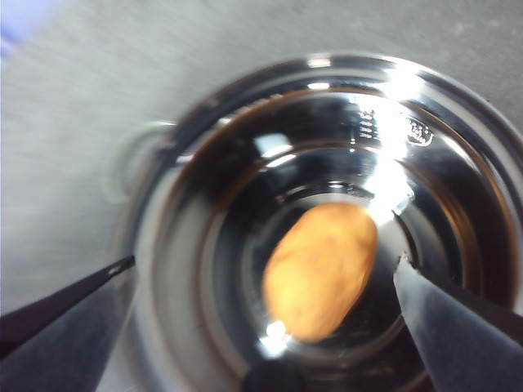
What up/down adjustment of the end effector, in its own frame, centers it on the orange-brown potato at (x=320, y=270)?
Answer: 4.7 cm down
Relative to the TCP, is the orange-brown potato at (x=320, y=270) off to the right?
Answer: yes
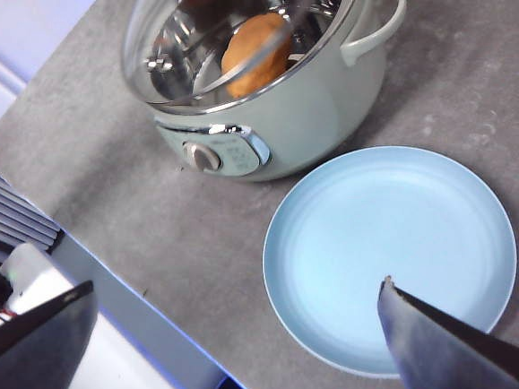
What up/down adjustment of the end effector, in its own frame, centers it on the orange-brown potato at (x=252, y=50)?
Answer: 7.8 cm up
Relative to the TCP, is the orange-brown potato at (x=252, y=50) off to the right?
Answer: yes
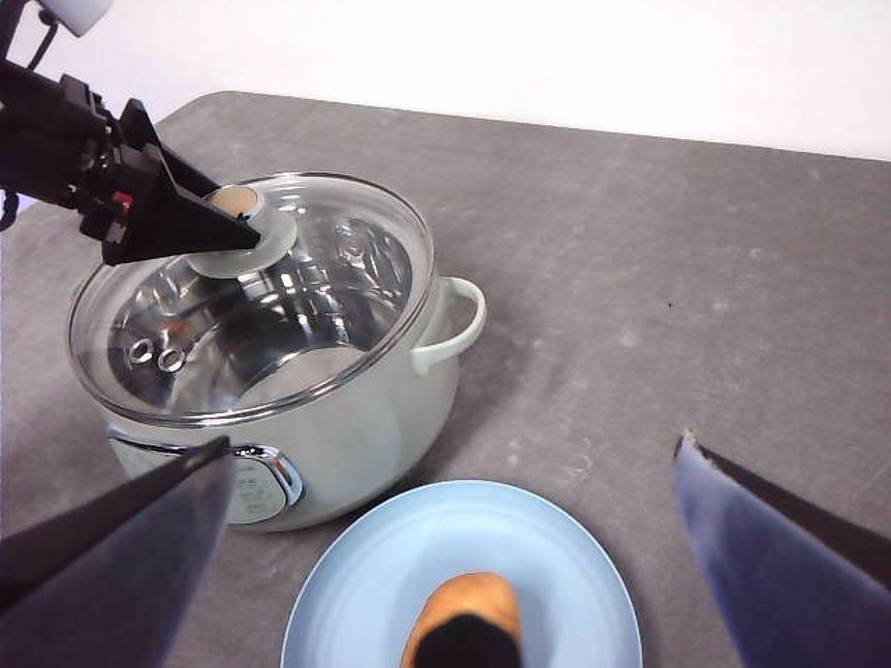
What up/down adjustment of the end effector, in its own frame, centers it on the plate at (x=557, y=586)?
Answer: 21.2 cm down
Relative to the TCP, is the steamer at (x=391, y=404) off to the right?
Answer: no
